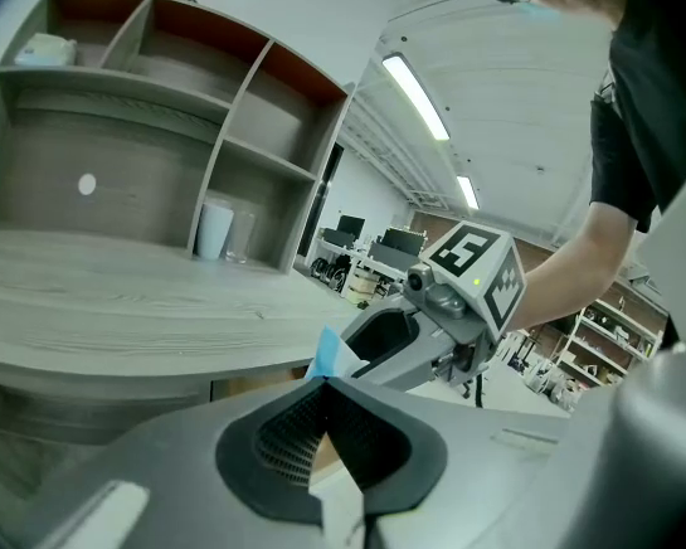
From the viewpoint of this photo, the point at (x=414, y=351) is 5.7 in away.
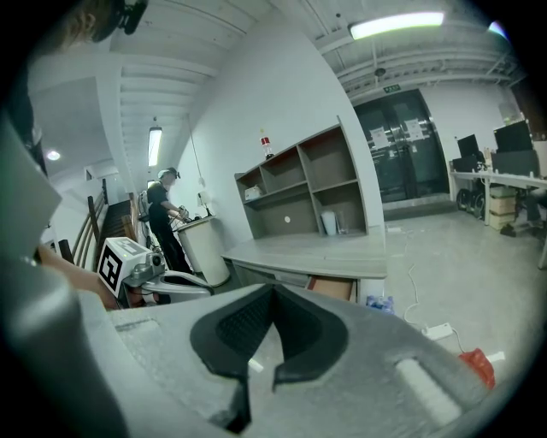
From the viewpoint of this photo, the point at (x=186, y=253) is 67.3 in away.
